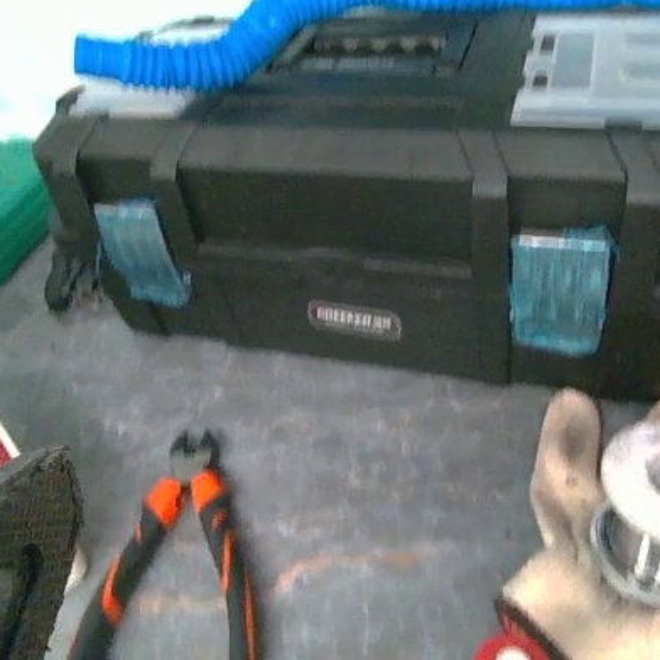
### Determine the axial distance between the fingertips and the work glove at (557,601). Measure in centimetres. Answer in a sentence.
Moving straight along its axis, the tool tip reaches the level of the work glove at (557,601) after 12.7 centimetres.

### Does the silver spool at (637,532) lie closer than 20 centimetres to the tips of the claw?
no

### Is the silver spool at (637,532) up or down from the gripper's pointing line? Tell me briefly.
It's down.

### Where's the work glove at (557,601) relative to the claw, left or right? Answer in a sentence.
To reach the work glove at (557,601), the hand has to go right.

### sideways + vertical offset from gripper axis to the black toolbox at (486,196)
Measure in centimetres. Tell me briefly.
Move 5.6 centimetres to the right and 4.2 centimetres down.

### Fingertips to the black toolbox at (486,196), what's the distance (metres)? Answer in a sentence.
The distance from the fingertips to the black toolbox at (486,196) is 0.226 metres.

